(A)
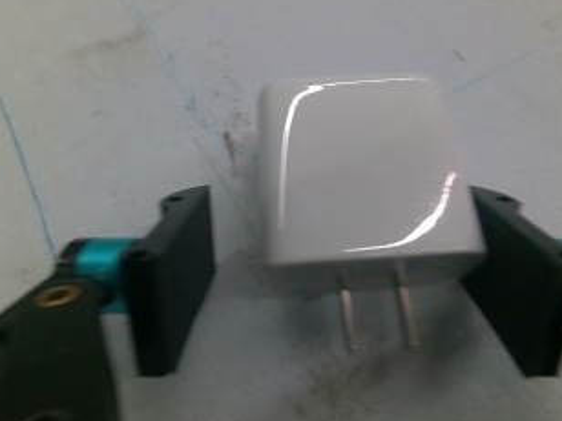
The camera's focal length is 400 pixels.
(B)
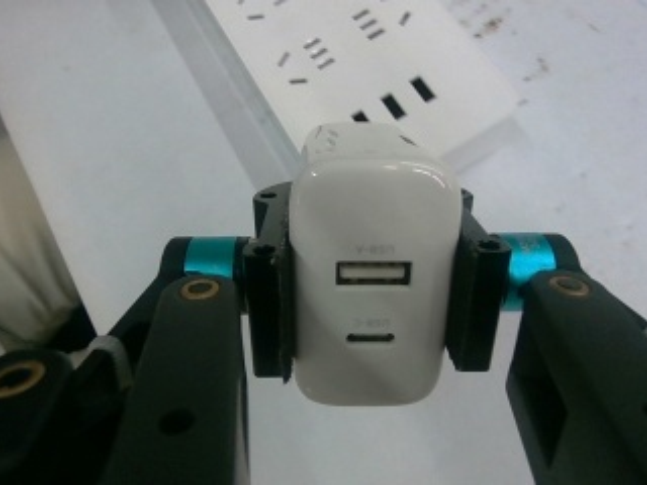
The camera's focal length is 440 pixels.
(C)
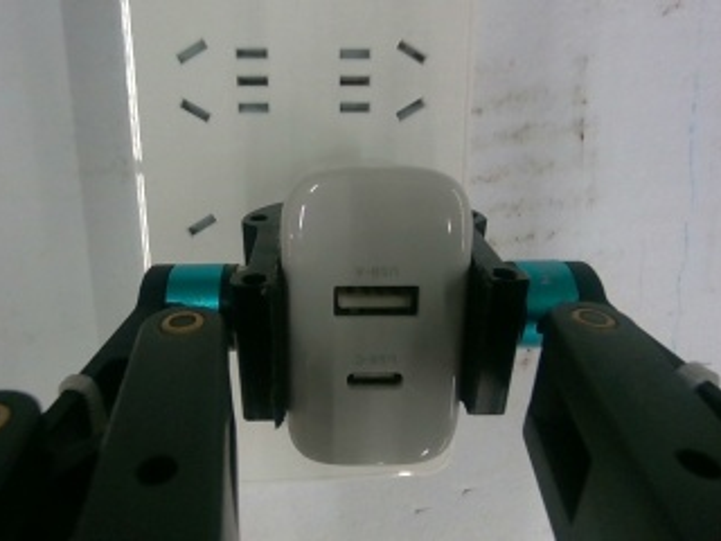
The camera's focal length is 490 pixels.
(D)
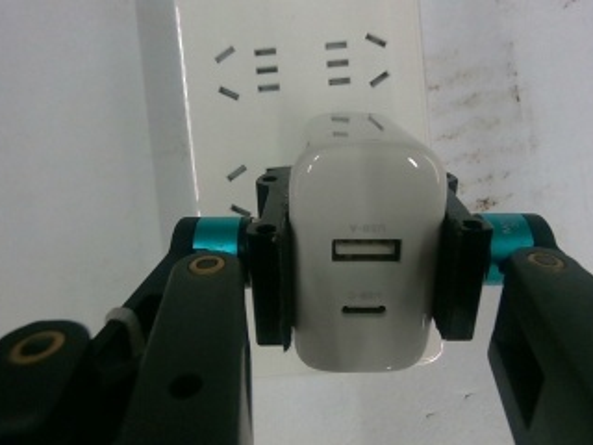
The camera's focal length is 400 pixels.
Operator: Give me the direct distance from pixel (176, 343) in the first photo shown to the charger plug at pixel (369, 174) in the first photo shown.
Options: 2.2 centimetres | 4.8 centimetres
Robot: 4.8 centimetres
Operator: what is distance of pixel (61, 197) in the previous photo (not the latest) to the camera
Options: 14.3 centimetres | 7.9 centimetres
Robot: 14.3 centimetres
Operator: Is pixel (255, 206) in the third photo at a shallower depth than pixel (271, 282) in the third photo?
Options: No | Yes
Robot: No
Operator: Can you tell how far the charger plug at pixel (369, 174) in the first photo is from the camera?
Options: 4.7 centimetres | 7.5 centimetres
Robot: 7.5 centimetres
